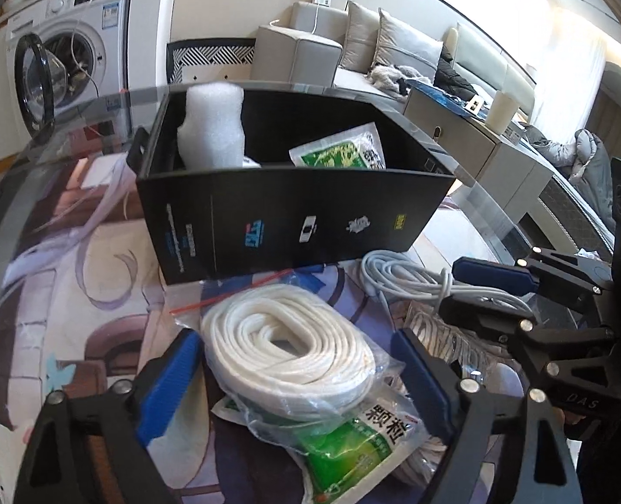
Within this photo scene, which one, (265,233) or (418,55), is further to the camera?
(418,55)

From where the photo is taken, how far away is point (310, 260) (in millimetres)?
166

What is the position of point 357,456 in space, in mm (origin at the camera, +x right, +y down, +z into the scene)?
(19, 75, 76)

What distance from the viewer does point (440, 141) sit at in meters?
0.76

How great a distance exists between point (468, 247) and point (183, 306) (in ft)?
0.82

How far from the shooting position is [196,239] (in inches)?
4.66

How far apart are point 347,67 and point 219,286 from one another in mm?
1559

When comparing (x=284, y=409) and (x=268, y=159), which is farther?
(x=268, y=159)

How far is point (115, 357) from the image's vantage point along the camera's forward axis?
0.10 metres

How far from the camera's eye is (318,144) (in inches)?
7.21

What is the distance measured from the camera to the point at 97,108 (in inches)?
11.17

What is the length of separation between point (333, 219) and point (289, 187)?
0.04 m

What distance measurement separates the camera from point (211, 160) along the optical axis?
12.5 centimetres

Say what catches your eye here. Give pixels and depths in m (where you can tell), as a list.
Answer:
- open black box (300,224): 0.137 m
- glass desk (38,212)
- green-and-white granule packet (350,450): 0.078 m
- pale sofa (303,54): 0.770 m

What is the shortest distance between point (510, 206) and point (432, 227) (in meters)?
0.99

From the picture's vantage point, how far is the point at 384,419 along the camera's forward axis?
0.09 metres

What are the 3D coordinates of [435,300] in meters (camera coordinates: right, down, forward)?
(0.070, 0.026, 0.135)

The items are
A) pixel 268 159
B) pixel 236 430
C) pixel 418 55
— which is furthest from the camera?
pixel 418 55
